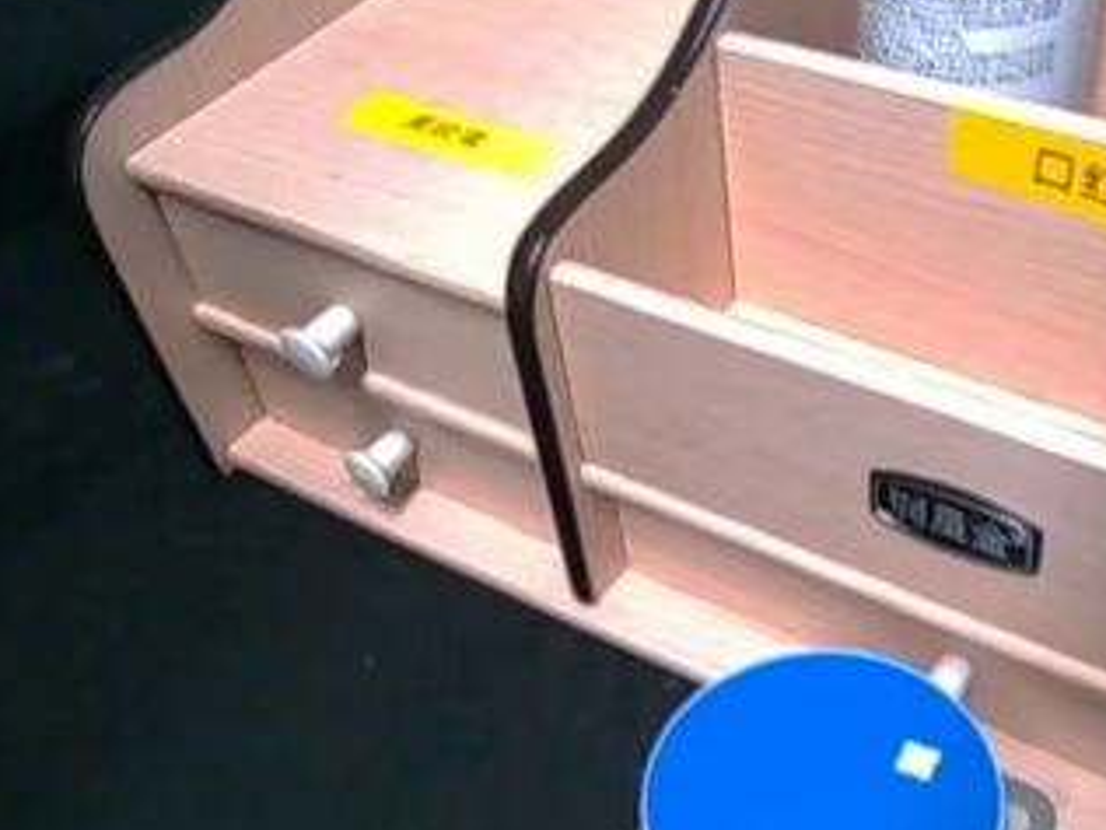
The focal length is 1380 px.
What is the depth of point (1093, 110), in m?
0.29
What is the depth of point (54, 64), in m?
0.48
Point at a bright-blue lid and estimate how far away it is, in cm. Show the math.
Pixel: (820, 793)
Edges: (642, 805), (1002, 805)
Size in the image = 1002 − 642 = 360 px
Real size ≈ 5.2 cm
Depth = focal length × real size ÷ size in the image = 1380 × 5.2 ÷ 360 = 19.9 cm
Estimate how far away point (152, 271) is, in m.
0.30
